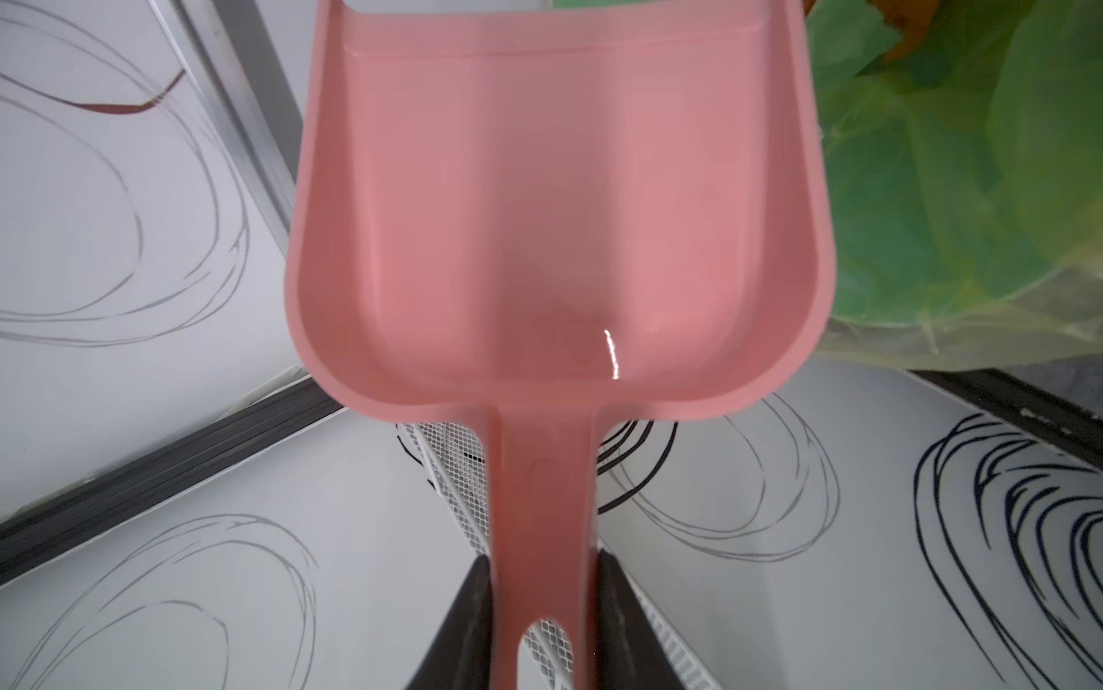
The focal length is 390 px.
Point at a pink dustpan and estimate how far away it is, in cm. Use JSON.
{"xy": [555, 209], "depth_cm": 12.7}
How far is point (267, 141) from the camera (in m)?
0.26
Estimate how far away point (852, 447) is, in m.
0.35
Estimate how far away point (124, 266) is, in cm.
27.7
